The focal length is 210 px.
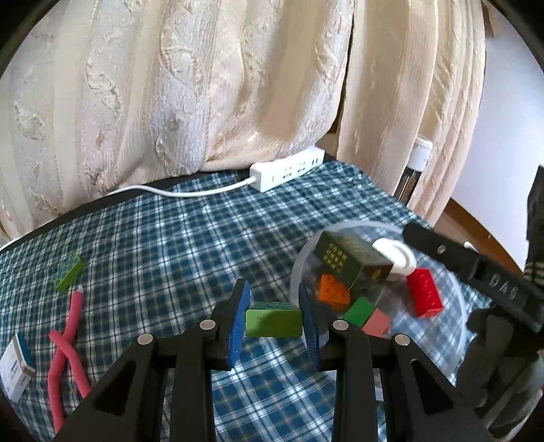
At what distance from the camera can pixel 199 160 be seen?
33.7 centimetres

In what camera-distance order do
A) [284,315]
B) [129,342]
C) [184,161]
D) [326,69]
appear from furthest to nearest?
1. [184,161]
2. [326,69]
3. [129,342]
4. [284,315]

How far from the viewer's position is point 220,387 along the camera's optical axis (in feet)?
0.451

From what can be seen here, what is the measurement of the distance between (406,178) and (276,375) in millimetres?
639

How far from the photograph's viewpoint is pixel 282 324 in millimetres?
104

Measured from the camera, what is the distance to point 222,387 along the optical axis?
13.8cm

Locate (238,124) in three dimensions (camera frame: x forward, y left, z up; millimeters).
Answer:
(370, 67, 207)

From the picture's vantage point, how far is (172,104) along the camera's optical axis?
0.228 m

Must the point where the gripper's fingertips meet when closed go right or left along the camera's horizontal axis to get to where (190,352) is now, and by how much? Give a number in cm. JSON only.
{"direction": "left", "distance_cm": 2.9}

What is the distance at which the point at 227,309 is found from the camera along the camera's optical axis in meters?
0.092

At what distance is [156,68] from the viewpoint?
0.178 m

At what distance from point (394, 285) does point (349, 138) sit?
425 mm

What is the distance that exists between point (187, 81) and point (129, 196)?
23.7 centimetres

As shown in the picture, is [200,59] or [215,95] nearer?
[200,59]

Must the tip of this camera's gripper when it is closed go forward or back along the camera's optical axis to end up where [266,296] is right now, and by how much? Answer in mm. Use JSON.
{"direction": "forward", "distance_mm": 81}

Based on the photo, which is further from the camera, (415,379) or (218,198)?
(218,198)

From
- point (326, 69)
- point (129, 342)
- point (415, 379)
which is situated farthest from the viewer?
point (326, 69)

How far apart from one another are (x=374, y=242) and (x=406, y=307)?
0.096 meters

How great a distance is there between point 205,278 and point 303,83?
320mm

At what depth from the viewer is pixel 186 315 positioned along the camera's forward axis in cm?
18.7

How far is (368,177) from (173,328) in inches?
18.90

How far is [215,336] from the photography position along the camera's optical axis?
0.242 feet

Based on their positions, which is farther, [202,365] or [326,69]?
[326,69]

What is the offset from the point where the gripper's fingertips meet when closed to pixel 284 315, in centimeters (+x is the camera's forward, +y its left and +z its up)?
(-2.7, -0.6, -1.0)

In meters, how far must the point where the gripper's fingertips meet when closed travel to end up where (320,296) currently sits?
0.085

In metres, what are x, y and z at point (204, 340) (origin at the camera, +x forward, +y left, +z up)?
(0.071, 0.027, -0.043)

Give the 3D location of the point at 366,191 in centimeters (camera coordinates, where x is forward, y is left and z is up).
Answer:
(39.3, -19.2, 7.9)
